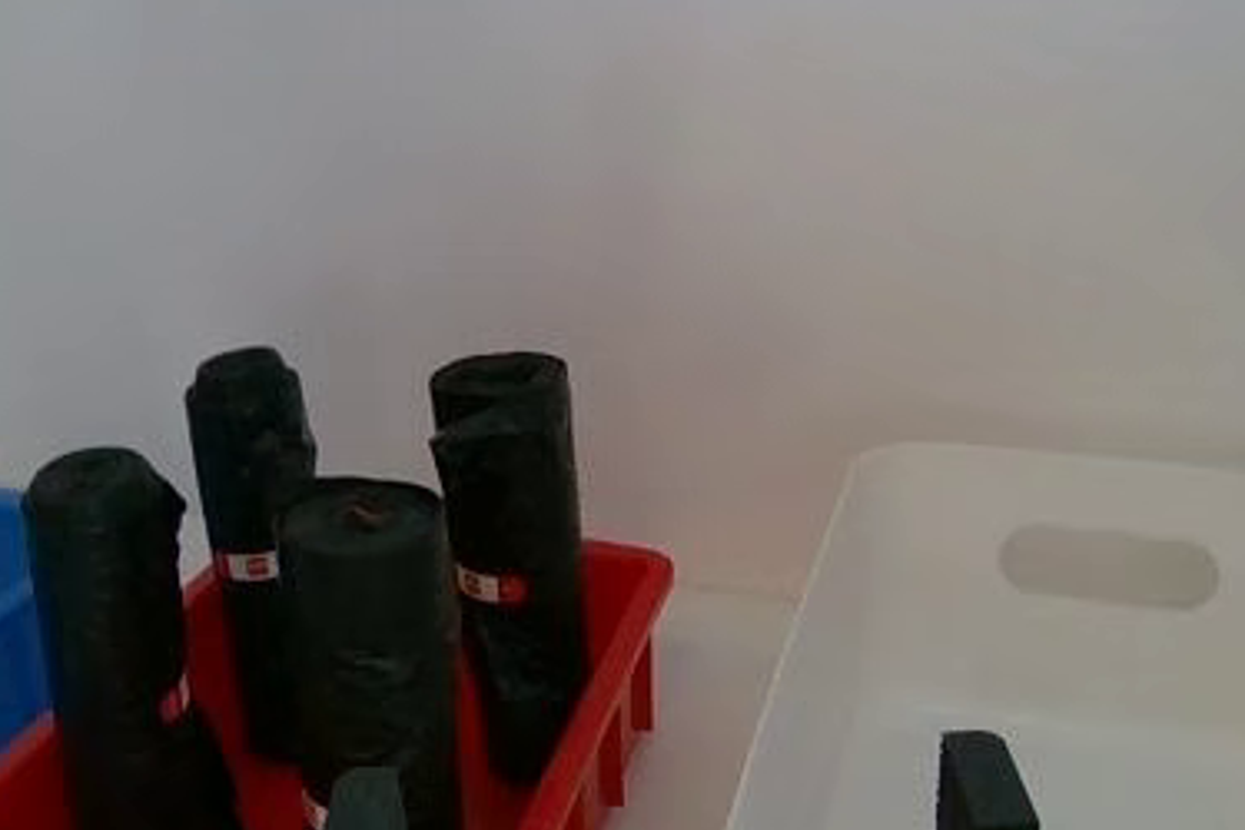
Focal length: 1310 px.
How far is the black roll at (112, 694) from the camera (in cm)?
35.5
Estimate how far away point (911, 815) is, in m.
0.463
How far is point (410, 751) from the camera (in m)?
0.356
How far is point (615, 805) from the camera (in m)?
0.476
